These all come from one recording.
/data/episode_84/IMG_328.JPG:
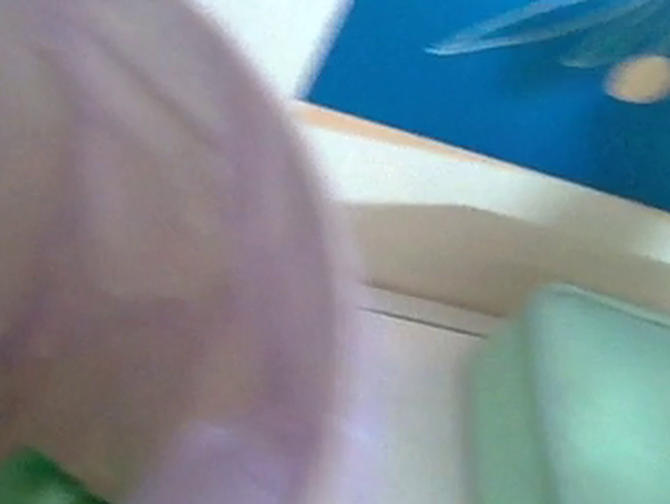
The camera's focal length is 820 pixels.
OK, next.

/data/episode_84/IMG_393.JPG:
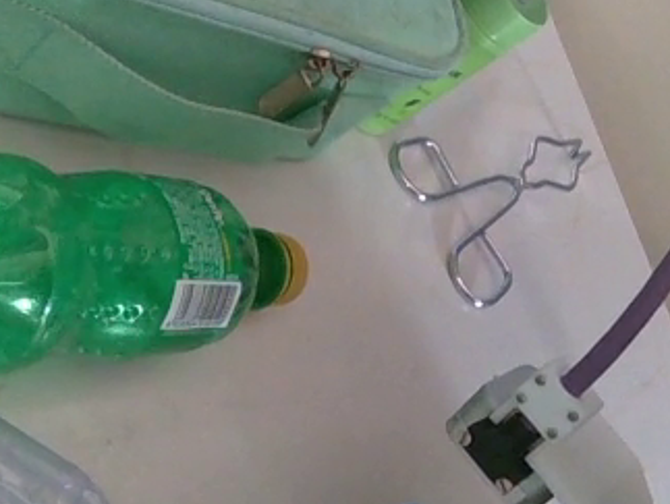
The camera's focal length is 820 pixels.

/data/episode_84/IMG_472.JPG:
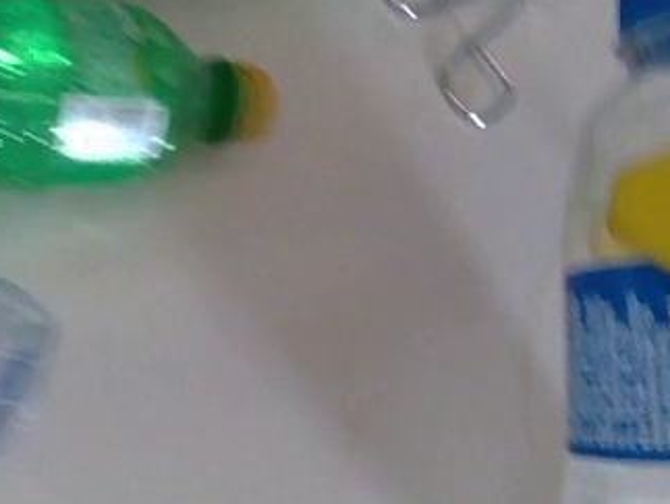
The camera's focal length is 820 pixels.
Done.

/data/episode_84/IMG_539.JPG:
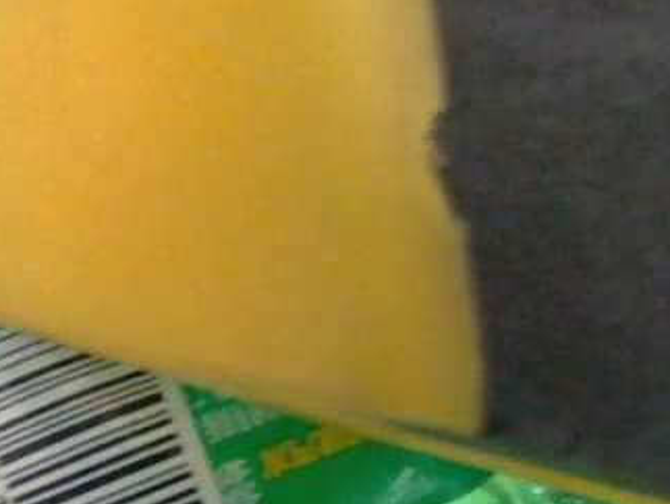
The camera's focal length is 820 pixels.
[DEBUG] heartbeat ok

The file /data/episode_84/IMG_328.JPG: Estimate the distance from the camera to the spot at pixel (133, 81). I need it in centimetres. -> 23.2
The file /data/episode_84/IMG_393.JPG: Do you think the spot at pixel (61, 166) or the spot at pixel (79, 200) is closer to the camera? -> spot at pixel (79, 200)
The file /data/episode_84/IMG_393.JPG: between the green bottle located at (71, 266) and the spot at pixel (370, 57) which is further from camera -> spot at pixel (370, 57)
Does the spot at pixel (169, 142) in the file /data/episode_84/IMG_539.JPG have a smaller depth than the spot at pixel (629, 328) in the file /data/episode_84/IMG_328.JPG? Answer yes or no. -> yes
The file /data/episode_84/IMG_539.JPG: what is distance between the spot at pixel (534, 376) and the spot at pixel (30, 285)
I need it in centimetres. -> 2.7
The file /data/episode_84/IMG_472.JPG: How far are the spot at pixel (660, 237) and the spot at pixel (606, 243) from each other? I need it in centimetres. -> 1.6
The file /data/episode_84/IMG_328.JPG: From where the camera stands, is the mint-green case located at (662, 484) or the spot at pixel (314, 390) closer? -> spot at pixel (314, 390)
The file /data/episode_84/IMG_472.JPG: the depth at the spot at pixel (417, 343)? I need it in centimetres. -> 36.0
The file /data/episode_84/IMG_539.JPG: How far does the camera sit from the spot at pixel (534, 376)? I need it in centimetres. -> 3.1
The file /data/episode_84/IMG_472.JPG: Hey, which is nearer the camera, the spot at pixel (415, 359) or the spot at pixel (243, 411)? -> spot at pixel (243, 411)
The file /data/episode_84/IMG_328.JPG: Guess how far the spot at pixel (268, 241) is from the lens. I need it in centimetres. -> 20.5
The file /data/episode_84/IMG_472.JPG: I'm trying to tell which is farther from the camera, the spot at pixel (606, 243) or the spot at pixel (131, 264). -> spot at pixel (131, 264)
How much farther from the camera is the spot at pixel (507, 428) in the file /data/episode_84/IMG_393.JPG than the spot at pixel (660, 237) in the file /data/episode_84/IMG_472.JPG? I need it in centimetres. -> 10.0
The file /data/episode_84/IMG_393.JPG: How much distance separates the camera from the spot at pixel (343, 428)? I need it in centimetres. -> 35.1
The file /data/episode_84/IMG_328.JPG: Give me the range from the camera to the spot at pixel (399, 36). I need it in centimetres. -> 47.2
